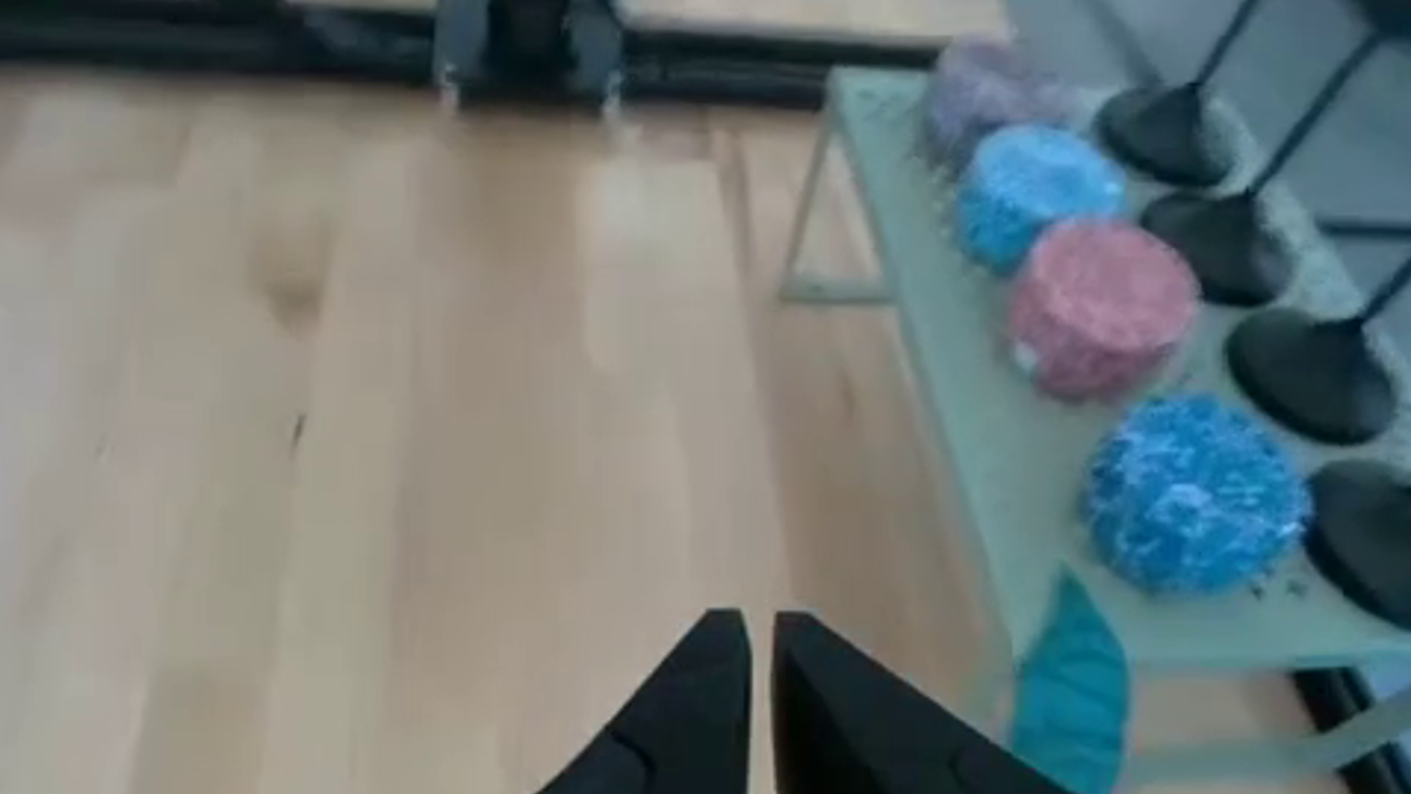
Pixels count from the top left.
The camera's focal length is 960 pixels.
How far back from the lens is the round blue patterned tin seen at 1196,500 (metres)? approximately 0.29 metres
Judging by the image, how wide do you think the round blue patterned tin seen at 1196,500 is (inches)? approximately 2 inches
